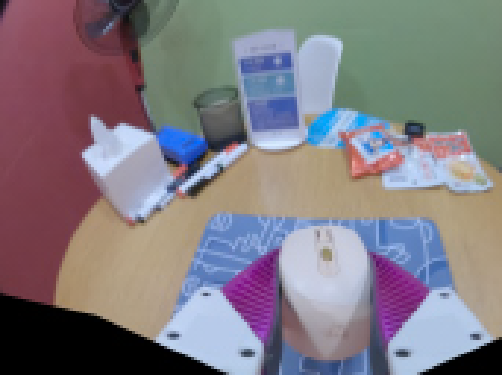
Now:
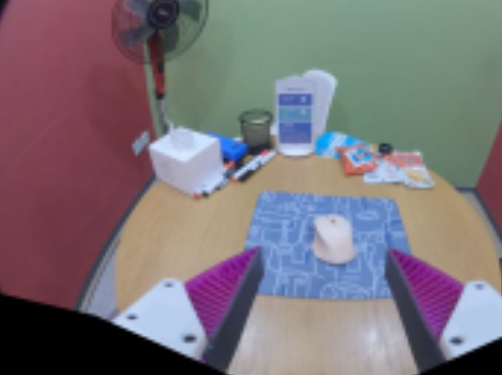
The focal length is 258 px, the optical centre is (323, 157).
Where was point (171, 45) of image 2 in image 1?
[142, 29]
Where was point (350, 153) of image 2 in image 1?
[360, 141]
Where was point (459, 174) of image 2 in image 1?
[496, 153]
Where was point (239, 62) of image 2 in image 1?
[230, 40]
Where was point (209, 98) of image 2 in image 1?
[202, 84]
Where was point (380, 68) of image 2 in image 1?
[398, 31]
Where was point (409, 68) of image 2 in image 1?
[433, 30]
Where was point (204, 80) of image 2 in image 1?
[193, 65]
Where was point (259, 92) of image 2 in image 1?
hidden
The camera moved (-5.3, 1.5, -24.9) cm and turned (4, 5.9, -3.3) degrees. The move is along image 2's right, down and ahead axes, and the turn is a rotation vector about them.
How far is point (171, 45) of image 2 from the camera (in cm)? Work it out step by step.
Same point in image 1: (142, 29)
Lens distortion: too large to triangulate
Depth ≈ 88.4 cm
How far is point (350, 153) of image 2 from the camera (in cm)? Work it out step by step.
Same point in image 1: (360, 141)
Lens distortion: small
Without the rotation = (360, 141) rotated by (-4, -5.9, 3.3) degrees = (333, 160)
Parallax in x = 333 − 350 = -17 px
Pixels from centre = 333 − 323 = 10 px
Depth = (focal length × move right − pixels from centre × move ahead) / parallax = (258 × (-5.3) − 10 × (-24.9)) / (-17) = (-1367.4 − (-249)) / (-17) = -1118.4 / (-17) = 65.8 cm
